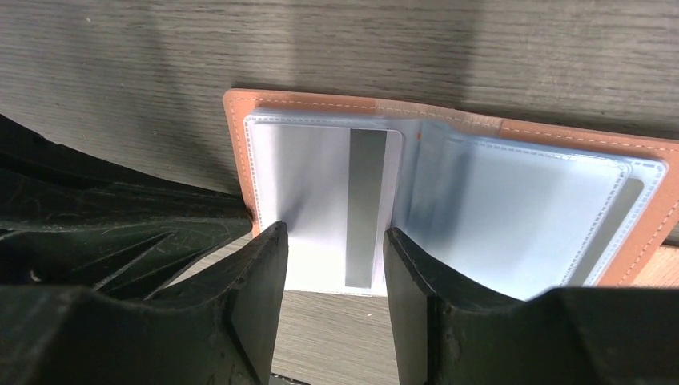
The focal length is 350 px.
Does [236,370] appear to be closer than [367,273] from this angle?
Yes

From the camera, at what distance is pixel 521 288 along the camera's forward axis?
14.6 centimetres

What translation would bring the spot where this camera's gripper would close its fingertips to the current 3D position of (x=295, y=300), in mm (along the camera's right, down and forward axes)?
(-25, 48, 60)

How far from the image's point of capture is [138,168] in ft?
0.59

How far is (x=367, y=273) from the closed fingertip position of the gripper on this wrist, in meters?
0.03

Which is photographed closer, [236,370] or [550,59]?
[236,370]

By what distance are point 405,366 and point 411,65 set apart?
9.3cm

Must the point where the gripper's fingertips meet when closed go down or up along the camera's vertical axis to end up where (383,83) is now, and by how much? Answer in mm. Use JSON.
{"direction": "up", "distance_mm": 55}

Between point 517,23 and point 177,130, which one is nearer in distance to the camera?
point 517,23

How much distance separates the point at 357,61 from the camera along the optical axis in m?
0.12

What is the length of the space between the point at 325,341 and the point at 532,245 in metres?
0.15

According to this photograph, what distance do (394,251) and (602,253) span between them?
81 mm

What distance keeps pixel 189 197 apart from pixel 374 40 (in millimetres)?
97

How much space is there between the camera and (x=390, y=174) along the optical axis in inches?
5.20

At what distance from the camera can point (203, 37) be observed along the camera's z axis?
0.13 m

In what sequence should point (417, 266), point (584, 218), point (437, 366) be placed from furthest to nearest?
1. point (584, 218)
2. point (417, 266)
3. point (437, 366)

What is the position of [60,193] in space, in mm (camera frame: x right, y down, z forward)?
(-90, 0, 110)

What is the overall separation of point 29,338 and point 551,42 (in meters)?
0.13

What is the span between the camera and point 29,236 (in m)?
0.11

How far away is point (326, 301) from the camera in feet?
0.66

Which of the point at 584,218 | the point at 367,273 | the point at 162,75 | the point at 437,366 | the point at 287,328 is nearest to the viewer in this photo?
the point at 437,366

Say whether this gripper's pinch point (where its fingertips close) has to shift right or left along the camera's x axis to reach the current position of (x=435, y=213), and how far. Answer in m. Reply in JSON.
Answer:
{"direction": "right", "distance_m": 0.040}

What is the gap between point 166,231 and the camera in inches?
5.53

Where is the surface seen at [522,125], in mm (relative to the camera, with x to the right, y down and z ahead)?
(59, -22, 113)

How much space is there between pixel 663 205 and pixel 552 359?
116 mm

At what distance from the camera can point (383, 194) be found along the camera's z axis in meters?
0.14

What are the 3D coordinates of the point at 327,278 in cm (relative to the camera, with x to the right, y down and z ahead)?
(-0.7, 4.2, 17.2)
